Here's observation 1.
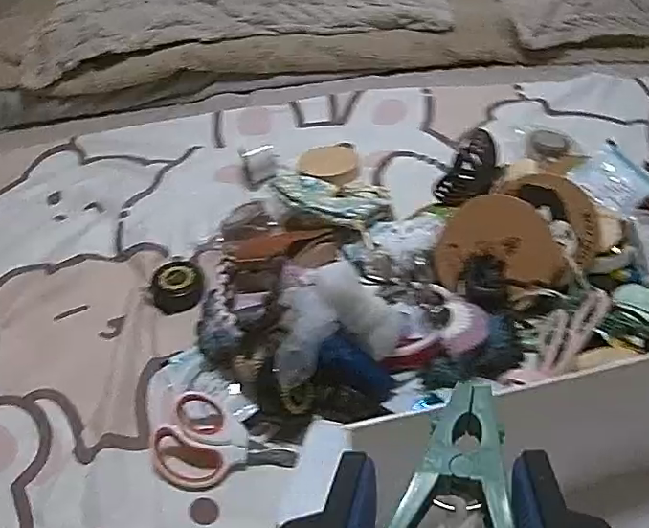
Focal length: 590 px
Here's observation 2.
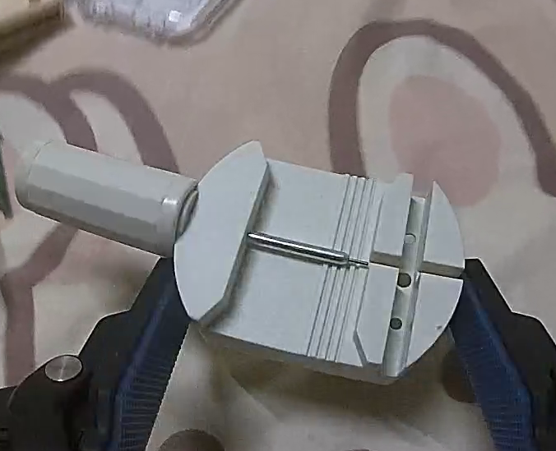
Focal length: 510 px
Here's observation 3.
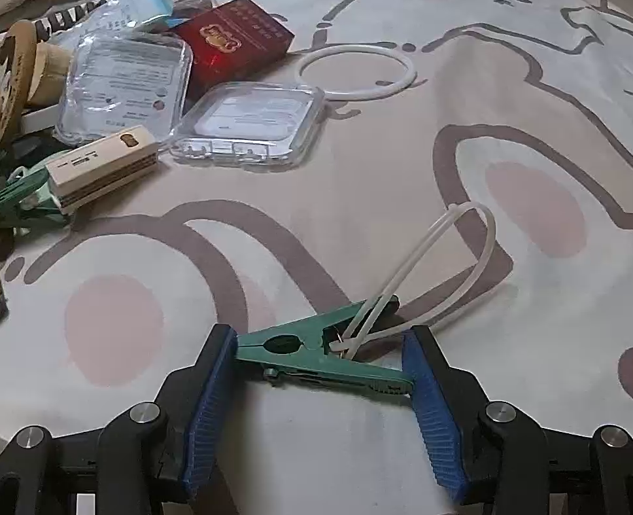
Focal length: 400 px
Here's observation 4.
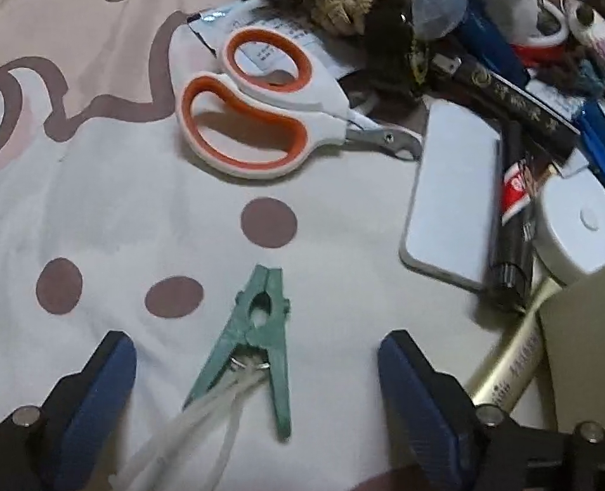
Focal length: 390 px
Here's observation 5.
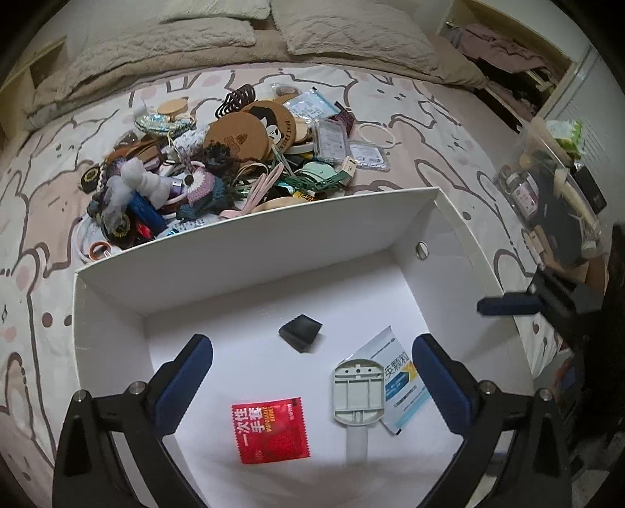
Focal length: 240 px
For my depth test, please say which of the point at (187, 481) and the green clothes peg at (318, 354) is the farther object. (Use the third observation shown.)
The green clothes peg at (318, 354).

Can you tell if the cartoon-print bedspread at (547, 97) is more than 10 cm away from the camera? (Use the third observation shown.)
Yep.

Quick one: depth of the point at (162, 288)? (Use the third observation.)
14.0 cm.

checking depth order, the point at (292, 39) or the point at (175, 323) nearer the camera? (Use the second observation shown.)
The point at (175, 323).

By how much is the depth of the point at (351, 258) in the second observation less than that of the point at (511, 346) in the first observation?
26.5 cm.

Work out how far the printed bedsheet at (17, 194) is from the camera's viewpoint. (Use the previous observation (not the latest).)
12.8 cm.

